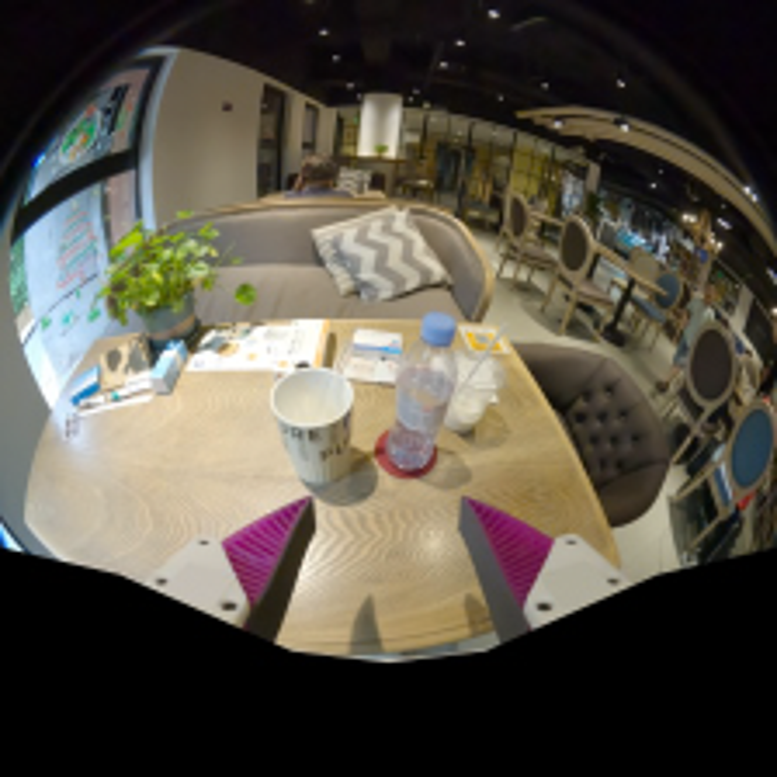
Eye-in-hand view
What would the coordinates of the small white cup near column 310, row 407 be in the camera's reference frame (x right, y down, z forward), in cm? -9.8, 2.5, 36.1
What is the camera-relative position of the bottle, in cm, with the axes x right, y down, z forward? 3.4, -1.5, 26.7
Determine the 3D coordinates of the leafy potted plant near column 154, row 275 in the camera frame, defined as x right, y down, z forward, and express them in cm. -43.3, -20.4, 39.5
